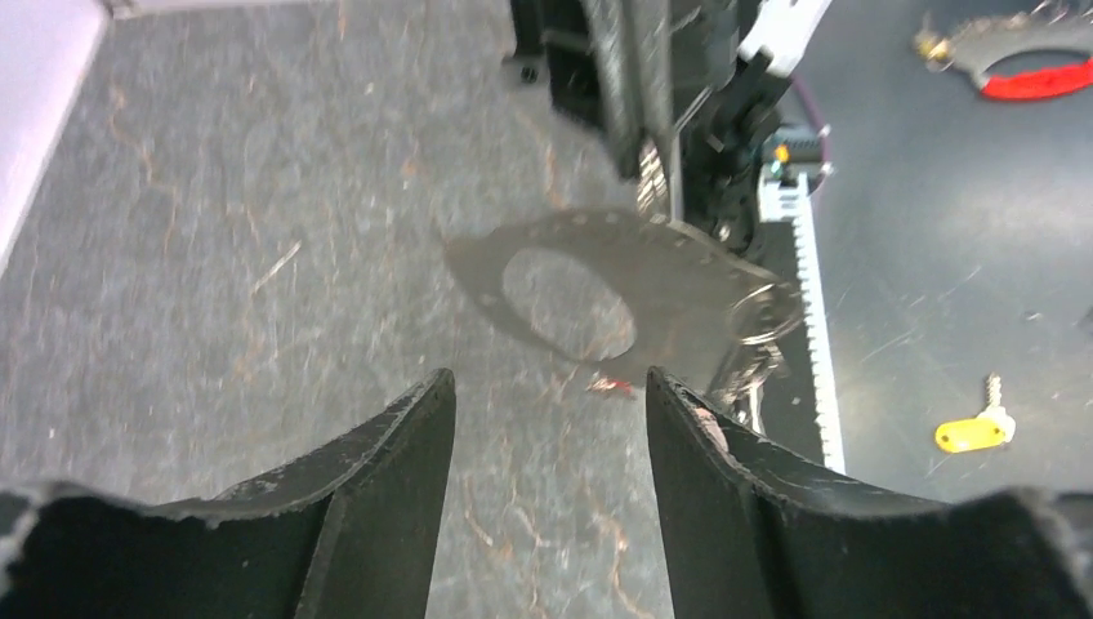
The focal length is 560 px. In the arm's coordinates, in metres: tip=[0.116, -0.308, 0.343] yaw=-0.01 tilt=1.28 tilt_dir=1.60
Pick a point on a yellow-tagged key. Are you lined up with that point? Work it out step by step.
Yellow-tagged key: at (969, 432)
Spot straight below the gripper: (604, 488)
Error right in the image ~ 0.289 m
Error up in the image ~ 0.035 m
Image right, in the arm's axes = (cos(yaw), sin(yaw)) = (cos(-0.01), sin(-0.01)) = (1.000, -0.010)
Image up, in the arm's axes = (-sin(yaw), cos(yaw)) = (0.010, 1.000)
Move = error right * image right + error up * image up = 0.289 * (1.000, -0.010) + 0.035 * (0.010, 1.000) = (0.289, 0.032) m
New position = tip + move = (0.116, -0.308) + (0.289, 0.032) = (0.405, -0.276) m
Length of the move = sqrt(0.289**2 + 0.032**2) = 0.291 m
Lined up (within 0.02 m)? 0.291 >= 0.02, so no
